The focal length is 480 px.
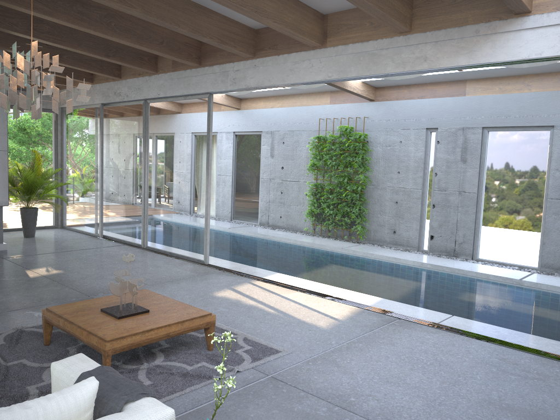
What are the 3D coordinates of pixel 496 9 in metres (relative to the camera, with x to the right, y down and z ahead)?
(2.04, -1.89, 4.58)

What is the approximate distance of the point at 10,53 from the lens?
339 inches

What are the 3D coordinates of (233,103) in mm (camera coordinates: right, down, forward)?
(-1243, -2875, 13043)

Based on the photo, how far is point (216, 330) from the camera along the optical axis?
4829 mm

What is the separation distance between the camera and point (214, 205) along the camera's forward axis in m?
14.1

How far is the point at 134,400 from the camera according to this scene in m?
2.34

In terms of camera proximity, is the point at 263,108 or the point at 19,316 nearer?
the point at 19,316

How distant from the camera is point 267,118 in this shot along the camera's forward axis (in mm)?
12464

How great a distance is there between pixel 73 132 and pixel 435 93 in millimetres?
7695

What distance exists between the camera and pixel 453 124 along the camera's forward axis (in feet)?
30.3

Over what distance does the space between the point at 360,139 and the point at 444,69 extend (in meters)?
5.31

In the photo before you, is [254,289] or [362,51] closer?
[362,51]

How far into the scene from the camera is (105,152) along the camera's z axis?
9887 millimetres

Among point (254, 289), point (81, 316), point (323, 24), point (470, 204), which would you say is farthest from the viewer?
point (470, 204)

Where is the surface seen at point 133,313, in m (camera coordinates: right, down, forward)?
(-1.25, 0.88, 4.13)

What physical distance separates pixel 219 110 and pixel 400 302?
9.14 m

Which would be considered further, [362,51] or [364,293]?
[364,293]

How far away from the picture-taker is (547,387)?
3866 mm

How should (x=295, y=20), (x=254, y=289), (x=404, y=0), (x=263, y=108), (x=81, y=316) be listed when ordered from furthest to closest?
(x=263, y=108) > (x=254, y=289) > (x=295, y=20) > (x=404, y=0) > (x=81, y=316)

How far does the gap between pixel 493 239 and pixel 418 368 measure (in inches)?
219

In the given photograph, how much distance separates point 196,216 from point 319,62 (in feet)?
11.0

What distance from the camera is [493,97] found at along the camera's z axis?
28.6 feet

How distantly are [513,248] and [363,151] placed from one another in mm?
3516
